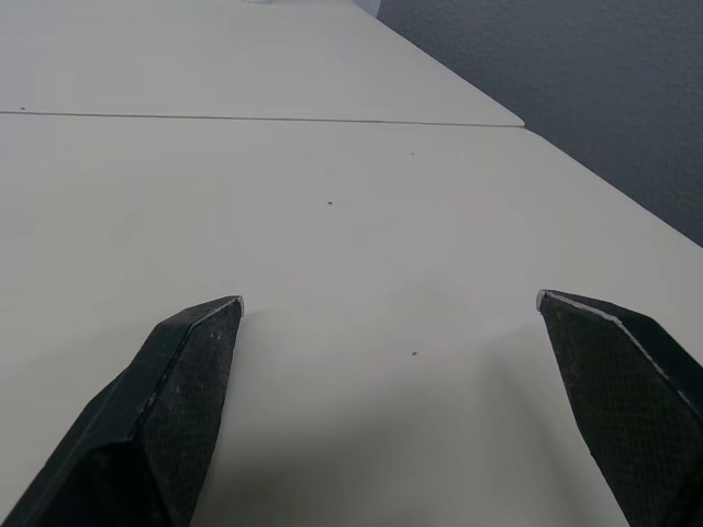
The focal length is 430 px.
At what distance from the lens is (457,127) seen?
287 millimetres

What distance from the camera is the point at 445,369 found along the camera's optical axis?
121 mm

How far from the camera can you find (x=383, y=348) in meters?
0.122

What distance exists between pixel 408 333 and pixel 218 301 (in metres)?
0.059

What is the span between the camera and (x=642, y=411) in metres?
0.067

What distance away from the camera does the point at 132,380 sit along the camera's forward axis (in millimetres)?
64

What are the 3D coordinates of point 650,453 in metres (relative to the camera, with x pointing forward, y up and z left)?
(0.064, -0.029, -0.045)

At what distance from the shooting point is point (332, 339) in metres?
0.120

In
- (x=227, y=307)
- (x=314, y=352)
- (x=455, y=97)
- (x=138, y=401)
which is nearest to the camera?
(x=138, y=401)

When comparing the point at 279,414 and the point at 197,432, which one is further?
the point at 279,414

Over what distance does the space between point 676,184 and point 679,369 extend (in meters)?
0.454

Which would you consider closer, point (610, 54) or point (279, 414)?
point (279, 414)

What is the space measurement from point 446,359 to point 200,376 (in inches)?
2.85

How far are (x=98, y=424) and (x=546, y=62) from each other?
554 millimetres

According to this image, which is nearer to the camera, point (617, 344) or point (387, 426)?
point (617, 344)

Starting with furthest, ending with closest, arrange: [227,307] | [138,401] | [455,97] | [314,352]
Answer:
1. [455,97]
2. [314,352]
3. [227,307]
4. [138,401]

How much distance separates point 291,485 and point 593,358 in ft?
0.211

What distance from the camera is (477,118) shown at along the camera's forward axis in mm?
318

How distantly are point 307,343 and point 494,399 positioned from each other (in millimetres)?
53

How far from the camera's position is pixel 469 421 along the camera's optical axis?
109 mm

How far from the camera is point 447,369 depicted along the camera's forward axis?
12.1cm

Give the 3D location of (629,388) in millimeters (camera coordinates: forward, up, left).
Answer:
(69, -20, -45)

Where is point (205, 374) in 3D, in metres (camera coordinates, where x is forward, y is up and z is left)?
(0.078, -0.020, 0.027)
